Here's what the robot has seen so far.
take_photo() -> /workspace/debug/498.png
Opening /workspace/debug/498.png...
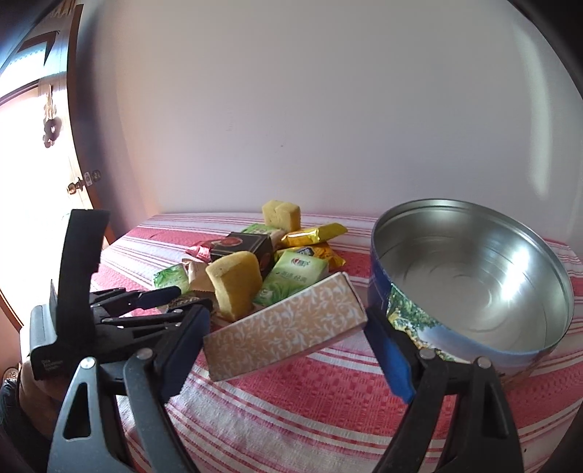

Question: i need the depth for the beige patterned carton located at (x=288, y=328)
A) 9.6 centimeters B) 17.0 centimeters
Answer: A

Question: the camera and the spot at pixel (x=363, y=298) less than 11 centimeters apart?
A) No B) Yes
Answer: A

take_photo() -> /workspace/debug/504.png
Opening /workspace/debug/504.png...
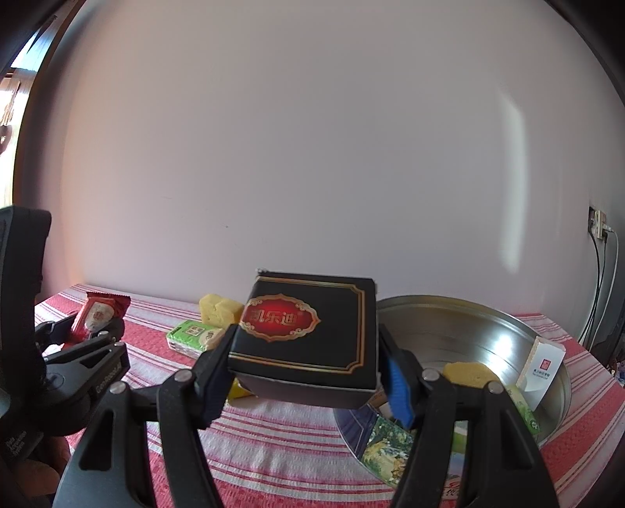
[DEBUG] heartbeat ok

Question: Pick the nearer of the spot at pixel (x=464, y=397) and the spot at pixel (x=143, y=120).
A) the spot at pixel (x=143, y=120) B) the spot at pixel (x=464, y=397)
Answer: B

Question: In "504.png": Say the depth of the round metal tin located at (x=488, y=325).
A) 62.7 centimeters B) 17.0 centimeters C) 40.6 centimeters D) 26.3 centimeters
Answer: D

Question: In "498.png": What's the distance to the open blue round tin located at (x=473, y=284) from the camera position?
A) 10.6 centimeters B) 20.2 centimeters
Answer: B

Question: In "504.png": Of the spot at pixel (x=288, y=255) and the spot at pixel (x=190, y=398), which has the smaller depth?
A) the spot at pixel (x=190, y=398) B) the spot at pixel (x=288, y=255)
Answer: A

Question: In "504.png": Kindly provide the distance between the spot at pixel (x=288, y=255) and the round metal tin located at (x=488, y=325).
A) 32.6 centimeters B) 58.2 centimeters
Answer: A

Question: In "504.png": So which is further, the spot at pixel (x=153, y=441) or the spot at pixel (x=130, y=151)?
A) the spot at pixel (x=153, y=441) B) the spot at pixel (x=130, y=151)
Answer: B

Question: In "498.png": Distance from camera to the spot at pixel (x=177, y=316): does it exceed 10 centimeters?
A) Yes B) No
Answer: A

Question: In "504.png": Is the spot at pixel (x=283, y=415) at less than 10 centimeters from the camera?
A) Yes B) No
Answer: B

